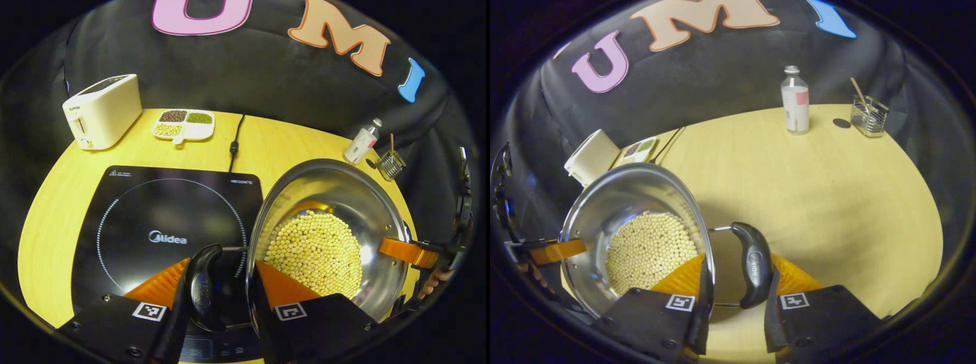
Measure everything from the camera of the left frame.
Work out how far the induction cooktop at column 155, row 224 is from the camera's viewpoint. Use a full sentence.
The induction cooktop at column 155, row 224 is at a depth of 0.190 meters.

Estimate the distance that separates the white toaster at column 104, row 111 and the induction cooktop at column 155, row 224. Use a full sentence.
In the real scene, the white toaster at column 104, row 111 and the induction cooktop at column 155, row 224 are separated by 0.281 meters, point to point.

Is the white toaster at column 104, row 111 more in the foreground than the point at column 109, row 240? (Y/N)
N.

